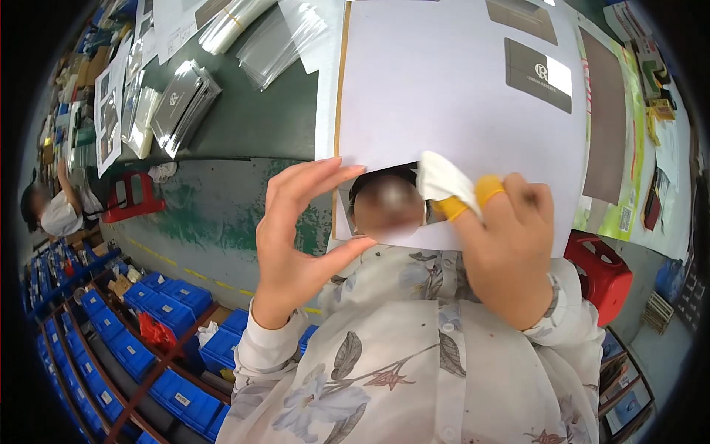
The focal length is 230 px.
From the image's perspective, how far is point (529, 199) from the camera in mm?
126

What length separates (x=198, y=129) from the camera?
19.2 cm

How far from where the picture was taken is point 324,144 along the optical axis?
7.51 inches

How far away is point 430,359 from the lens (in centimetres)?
18.0

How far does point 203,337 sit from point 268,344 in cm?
141.7

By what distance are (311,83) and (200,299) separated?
62.82 inches

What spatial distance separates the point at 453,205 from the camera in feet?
0.50

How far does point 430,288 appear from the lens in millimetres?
286

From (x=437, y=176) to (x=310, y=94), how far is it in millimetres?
133

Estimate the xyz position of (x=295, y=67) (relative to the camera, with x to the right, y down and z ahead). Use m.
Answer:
(-0.064, -0.150, 0.167)

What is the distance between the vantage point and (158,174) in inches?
37.41

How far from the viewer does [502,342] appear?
0.17 metres

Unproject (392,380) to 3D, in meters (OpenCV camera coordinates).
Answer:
(0.024, 0.129, 0.160)

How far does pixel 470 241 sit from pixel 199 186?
4.401 feet

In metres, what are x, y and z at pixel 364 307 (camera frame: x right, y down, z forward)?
(0.000, 0.111, 0.300)

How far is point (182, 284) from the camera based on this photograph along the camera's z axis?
1274 mm
